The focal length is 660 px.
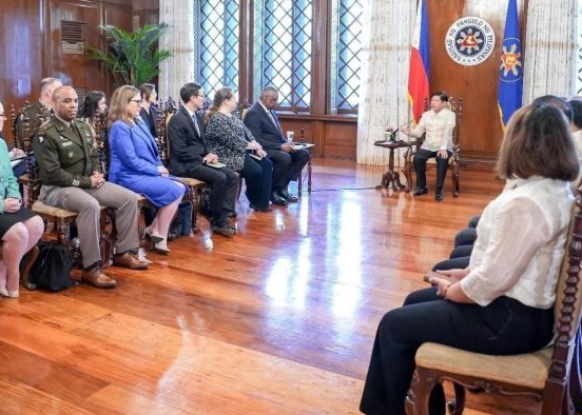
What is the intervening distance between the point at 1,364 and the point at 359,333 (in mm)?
1517

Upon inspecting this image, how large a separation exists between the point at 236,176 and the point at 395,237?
1.28 metres

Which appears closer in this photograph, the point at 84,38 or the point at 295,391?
the point at 295,391

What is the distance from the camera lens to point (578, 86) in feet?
25.1

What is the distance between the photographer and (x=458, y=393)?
229 cm

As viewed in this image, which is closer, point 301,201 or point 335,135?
point 301,201

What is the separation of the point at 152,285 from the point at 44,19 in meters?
6.50

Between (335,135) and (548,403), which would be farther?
(335,135)

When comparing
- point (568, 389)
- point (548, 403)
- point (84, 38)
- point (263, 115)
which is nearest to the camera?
point (548, 403)

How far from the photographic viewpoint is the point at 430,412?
2.25 m

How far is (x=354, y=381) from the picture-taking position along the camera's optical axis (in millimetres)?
2549

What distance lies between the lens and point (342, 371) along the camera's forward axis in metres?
2.64

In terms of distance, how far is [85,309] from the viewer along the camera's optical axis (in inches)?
129

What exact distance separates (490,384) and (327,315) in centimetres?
146

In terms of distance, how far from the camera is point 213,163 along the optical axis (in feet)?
16.3

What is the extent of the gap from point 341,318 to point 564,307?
1.55m

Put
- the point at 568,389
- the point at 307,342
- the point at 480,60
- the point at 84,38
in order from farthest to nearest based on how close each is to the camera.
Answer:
the point at 84,38
the point at 480,60
the point at 307,342
the point at 568,389

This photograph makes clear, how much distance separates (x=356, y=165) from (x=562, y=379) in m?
6.89

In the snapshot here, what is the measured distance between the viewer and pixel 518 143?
1814mm

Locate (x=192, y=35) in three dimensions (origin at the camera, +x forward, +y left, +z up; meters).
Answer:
(9.87, 1.49, 2.61)

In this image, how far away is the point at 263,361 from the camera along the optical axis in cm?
270

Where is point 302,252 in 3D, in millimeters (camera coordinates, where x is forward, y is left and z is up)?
(4391, -73, -296)

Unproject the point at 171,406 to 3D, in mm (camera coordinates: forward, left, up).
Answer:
(2321, 419, -695)
